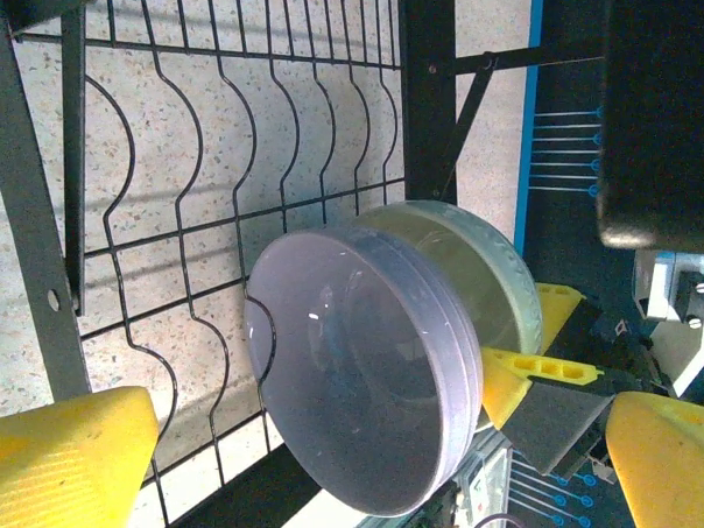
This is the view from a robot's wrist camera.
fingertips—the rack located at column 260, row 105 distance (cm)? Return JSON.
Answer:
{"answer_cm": 24.6}
